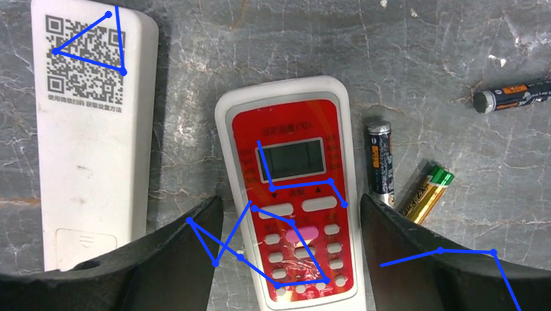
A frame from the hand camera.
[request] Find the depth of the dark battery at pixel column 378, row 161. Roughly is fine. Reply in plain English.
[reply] The depth is 14 cm.
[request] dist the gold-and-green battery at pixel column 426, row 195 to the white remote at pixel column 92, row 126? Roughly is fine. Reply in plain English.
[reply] 14 cm
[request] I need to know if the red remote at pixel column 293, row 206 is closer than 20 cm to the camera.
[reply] yes
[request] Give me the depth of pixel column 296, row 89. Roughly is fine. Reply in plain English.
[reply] Roughly 12 cm from the viewpoint.
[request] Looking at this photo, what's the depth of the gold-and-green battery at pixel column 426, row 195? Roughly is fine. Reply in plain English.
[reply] The depth is 15 cm.
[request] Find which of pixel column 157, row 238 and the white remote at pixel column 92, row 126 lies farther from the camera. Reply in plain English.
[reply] Farther: the white remote at pixel column 92, row 126
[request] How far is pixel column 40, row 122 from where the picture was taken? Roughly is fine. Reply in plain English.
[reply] 12 cm.
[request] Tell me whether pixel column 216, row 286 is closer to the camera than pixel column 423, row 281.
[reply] no
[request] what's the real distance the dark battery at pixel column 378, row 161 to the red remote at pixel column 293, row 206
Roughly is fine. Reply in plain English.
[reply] Best guess: 4 cm.
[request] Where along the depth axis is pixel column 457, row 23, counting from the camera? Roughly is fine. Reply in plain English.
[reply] That's 13 cm.
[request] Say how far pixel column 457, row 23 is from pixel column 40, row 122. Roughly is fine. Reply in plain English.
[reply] Estimated: 17 cm.
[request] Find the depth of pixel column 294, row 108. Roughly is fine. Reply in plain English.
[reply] Approximately 12 cm.
